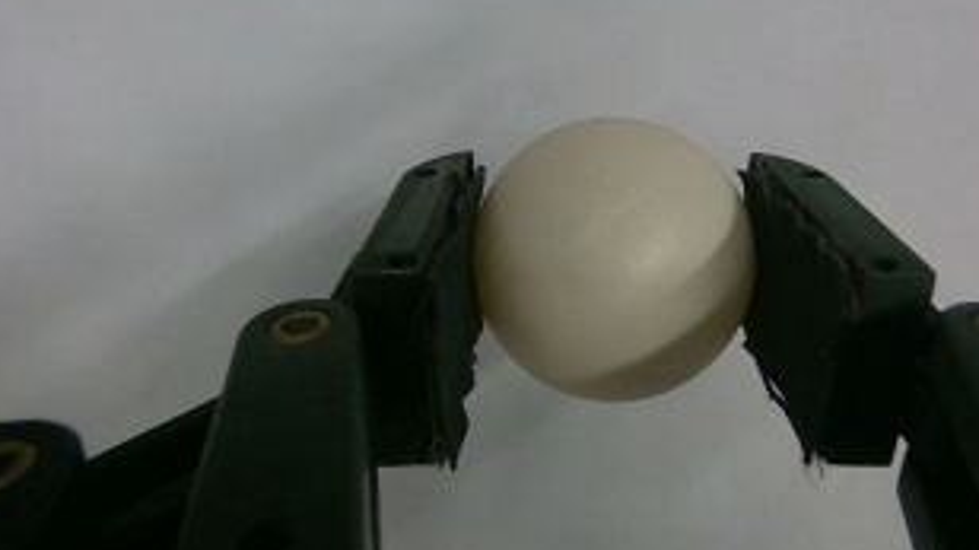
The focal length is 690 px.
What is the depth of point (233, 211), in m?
0.16
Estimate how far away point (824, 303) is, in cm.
6.8
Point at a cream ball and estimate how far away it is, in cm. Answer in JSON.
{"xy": [611, 262], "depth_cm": 7.6}
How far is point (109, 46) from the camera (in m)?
0.17
